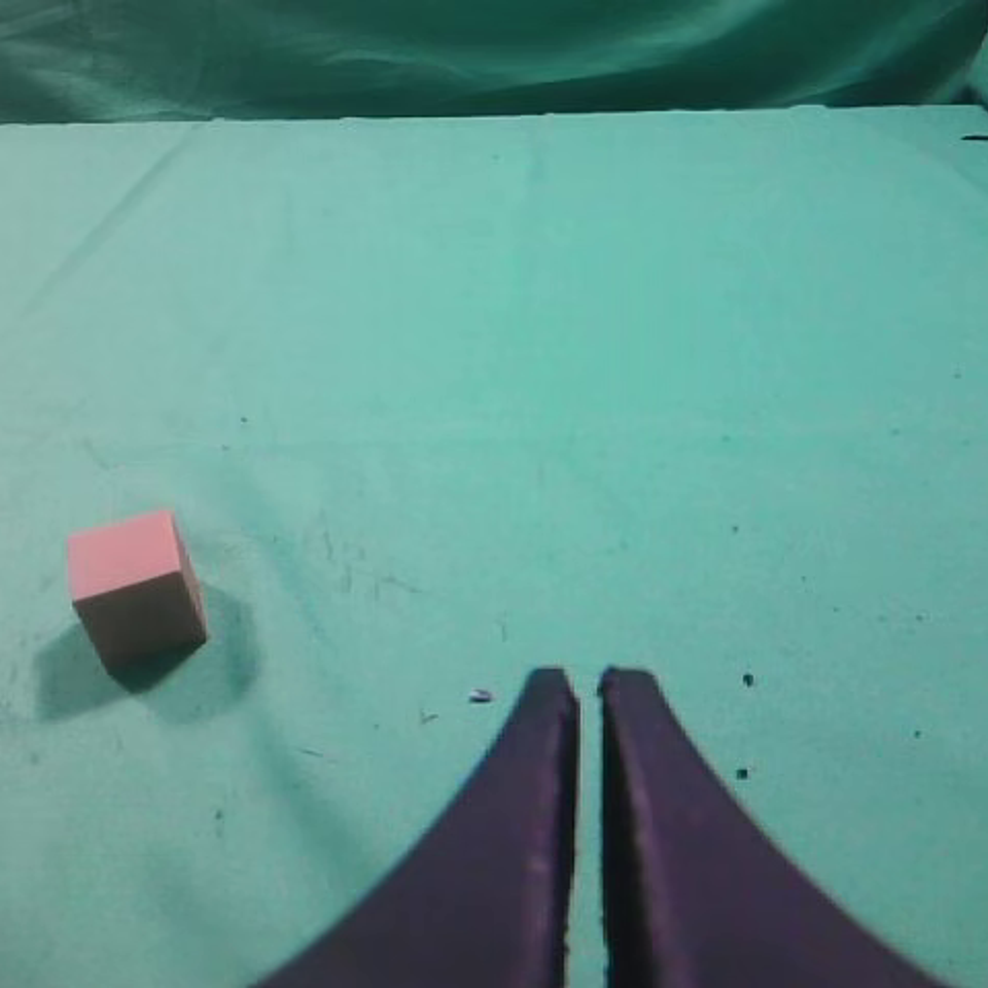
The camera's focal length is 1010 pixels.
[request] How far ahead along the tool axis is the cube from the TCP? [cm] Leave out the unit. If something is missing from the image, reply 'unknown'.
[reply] 15.3
